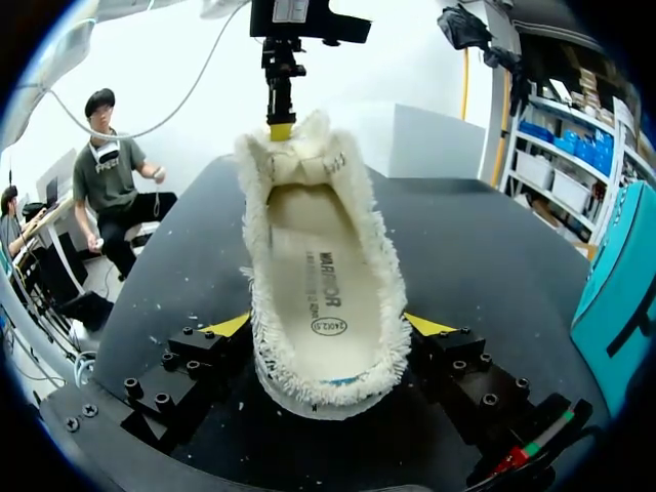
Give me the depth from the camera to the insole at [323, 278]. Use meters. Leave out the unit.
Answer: 0.129
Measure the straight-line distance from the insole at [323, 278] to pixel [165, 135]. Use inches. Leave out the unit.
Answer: 64.6
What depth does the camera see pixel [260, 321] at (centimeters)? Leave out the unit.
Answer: 7.9
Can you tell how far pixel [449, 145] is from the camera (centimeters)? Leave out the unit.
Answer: 37.8
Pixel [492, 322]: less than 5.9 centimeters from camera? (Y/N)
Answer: N
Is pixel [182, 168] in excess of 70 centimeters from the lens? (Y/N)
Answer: Y
